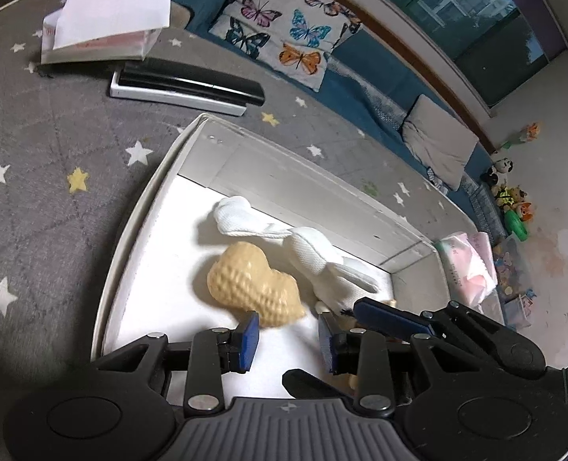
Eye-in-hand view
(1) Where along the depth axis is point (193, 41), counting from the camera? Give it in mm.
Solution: 377 millimeters.
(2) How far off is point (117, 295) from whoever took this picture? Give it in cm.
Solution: 10.7 centimeters.
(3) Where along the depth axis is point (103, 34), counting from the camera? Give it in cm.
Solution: 19.1 centimeters.
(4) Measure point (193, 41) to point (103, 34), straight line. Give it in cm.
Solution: 21.9 centimeters.
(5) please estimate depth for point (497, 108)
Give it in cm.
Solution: 224.8 centimeters.
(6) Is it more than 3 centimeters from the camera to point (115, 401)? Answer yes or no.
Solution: Yes.
